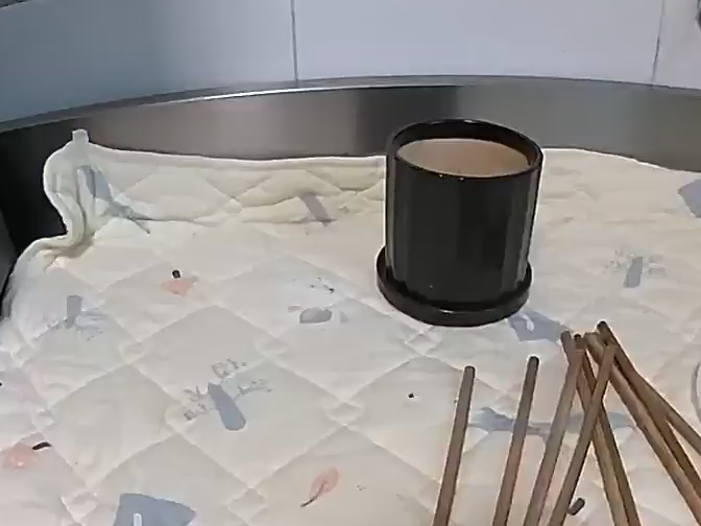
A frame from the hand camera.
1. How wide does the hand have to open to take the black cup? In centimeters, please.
That'd be about 9.6 centimetres.
